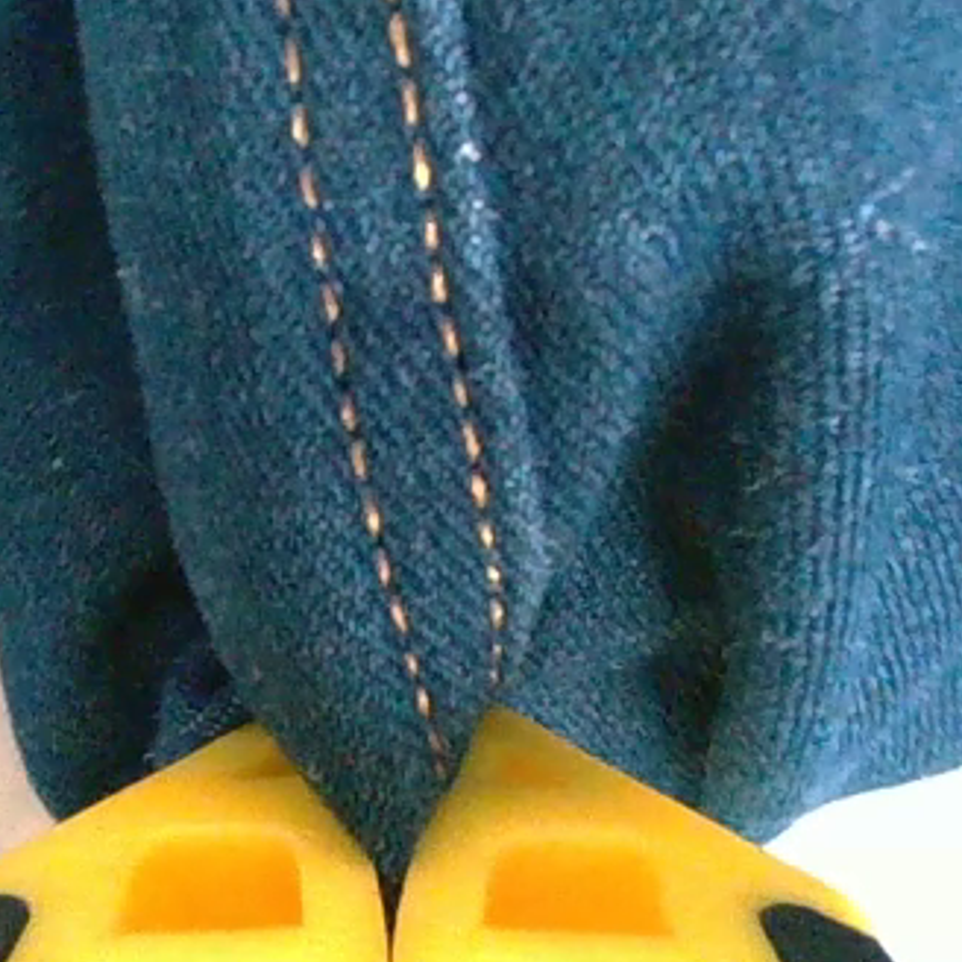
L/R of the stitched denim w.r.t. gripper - right
